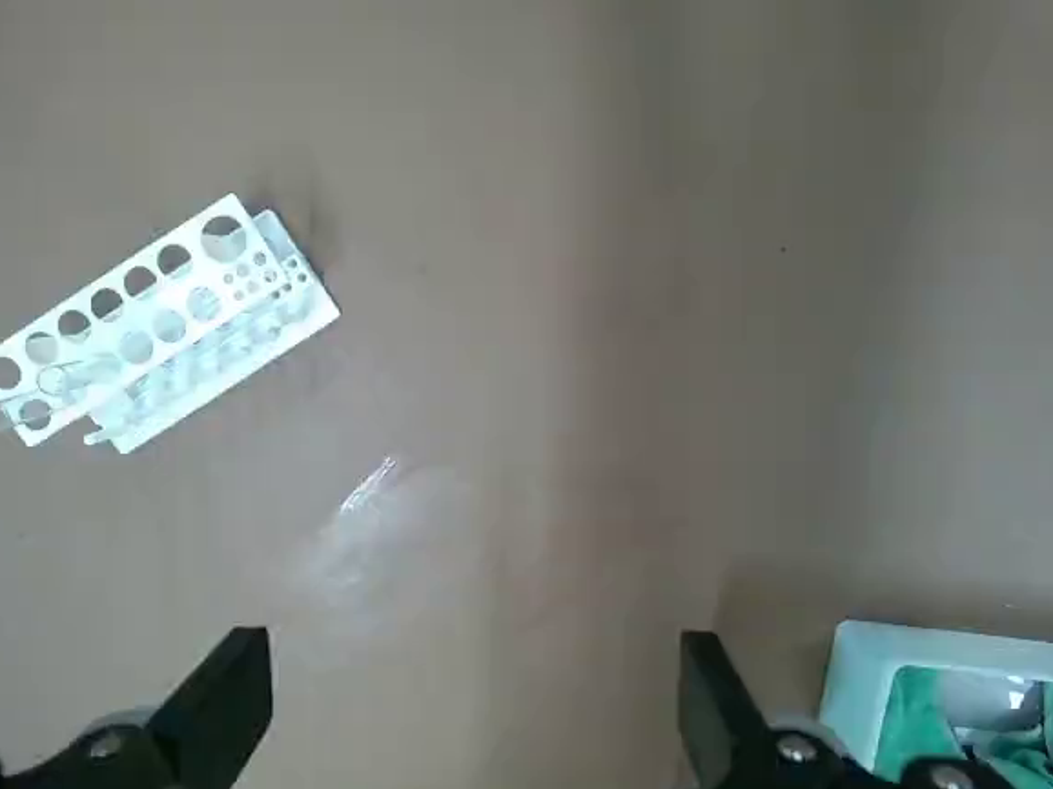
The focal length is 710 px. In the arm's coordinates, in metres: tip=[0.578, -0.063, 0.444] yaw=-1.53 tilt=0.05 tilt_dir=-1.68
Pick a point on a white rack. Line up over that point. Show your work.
White rack: pixel (148, 339)
Spot straight below the gripper: (488, 402)
Offset right in the image: about -0.233 m
Offset up in the image: about 0.059 m
Image right, in the arm's axes = (cos(yaw), sin(yaw)) = (cos(-1.53), sin(-1.53)) = (0.041, -0.999)
Image up, in the arm's axes = (-sin(yaw), cos(yaw)) = (0.999, 0.041)
Move = offset right * image right + offset up * image up = -0.233 * (0.041, -0.999) + 0.059 * (0.999, 0.041) = (0.049, 0.235) m
Goal = tip + move = (0.578, -0.063) + (0.049, 0.235) = (0.627, 0.172) m
Length of the move = sqrt(0.049^2 + 0.235^2) = 0.240 m
Lined up already (within 0.02 m)? 0.240 >= 0.02, so no
